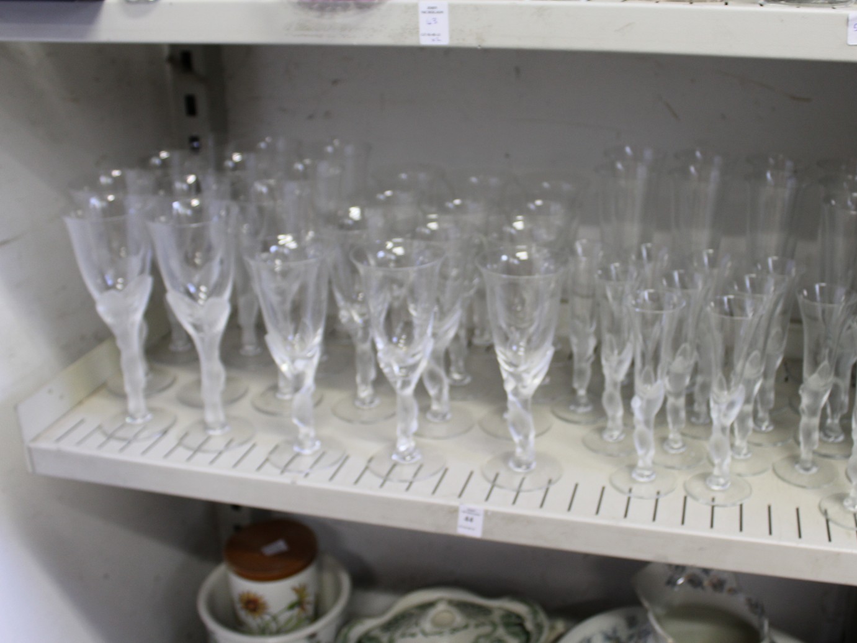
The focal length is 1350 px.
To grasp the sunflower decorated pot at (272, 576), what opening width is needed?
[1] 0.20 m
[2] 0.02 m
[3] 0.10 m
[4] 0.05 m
[3] 0.10 m
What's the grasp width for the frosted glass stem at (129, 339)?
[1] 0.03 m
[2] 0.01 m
[1] 0.03 m
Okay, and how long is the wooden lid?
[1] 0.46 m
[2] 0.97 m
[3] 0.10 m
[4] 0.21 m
[3] 0.10 m
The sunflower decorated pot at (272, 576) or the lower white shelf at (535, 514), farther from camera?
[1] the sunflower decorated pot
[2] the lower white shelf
[1] the sunflower decorated pot
